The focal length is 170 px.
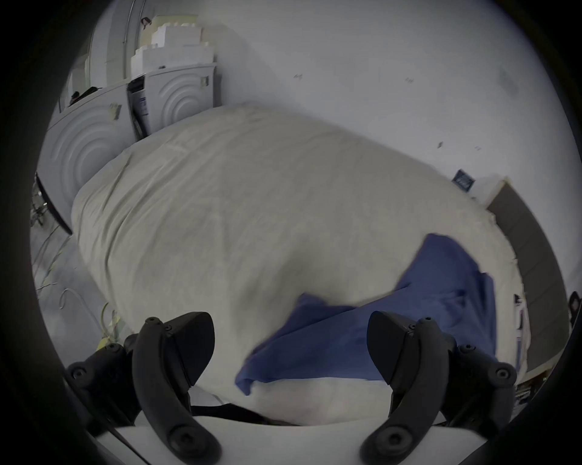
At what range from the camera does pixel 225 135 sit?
53.2 centimetres

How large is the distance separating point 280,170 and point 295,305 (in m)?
0.327

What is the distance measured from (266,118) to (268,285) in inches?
32.48

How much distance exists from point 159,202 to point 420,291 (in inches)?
22.24

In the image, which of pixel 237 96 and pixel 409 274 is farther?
pixel 237 96

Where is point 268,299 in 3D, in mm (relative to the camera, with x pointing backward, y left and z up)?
(-225, 32, -92)

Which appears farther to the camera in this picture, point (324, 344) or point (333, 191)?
point (333, 191)

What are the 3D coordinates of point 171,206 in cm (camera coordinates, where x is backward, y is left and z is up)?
(-29.9, 25.1, 5.6)

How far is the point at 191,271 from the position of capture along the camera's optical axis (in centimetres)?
23.0

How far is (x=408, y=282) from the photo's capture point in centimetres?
26.8

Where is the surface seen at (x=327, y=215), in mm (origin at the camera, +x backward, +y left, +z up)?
(-342, -73, 36)

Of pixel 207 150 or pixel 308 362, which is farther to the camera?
pixel 207 150

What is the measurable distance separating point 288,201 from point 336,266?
0.535ft

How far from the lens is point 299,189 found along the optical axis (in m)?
0.380

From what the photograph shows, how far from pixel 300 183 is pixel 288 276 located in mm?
236

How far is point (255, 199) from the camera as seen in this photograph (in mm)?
342

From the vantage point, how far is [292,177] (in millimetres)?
406

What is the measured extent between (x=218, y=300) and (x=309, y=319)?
0.416 ft

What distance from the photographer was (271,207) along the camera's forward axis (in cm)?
33.4

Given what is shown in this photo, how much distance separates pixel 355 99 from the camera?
770mm

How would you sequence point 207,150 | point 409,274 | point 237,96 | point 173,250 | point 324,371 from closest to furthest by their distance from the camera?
point 324,371
point 173,250
point 409,274
point 207,150
point 237,96

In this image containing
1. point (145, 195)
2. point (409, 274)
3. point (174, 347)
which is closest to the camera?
point (174, 347)

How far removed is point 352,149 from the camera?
2.021 feet
